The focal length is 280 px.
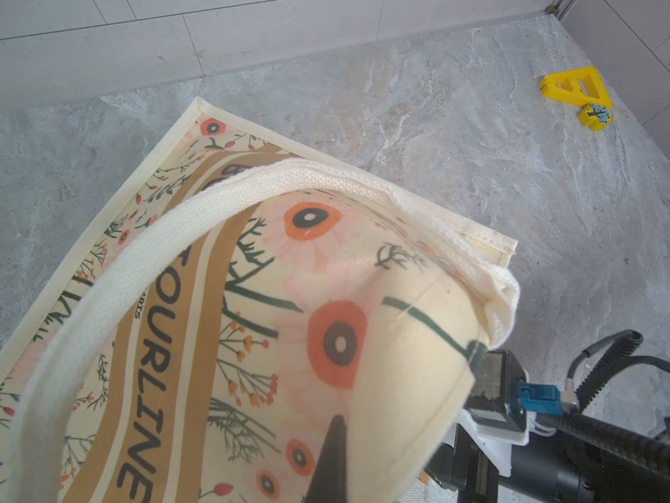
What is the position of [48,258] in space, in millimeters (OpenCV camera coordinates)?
(-342, 8, 358)

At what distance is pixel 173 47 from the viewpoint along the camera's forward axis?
445mm

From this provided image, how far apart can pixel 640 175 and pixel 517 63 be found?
0.30 m

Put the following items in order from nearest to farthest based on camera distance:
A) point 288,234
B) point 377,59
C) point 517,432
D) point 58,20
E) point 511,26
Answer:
1. point 288,234
2. point 517,432
3. point 58,20
4. point 377,59
5. point 511,26

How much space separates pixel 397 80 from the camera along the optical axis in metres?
0.50

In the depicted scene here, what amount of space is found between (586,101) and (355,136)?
1.516 ft

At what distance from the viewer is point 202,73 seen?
49.0 cm

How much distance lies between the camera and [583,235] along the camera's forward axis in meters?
0.43

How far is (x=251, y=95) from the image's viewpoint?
467 mm

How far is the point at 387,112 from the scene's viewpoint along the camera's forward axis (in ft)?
1.56

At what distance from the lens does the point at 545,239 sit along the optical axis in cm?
41.8

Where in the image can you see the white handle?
(132, 261)

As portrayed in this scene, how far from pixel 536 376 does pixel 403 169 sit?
32.8cm

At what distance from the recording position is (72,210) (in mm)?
381

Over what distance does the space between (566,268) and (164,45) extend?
26.68 inches

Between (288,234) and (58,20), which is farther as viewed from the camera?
(58,20)

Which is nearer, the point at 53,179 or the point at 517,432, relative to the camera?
the point at 517,432

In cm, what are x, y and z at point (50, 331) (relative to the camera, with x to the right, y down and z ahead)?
(-31.1, 8.3, 32.4)
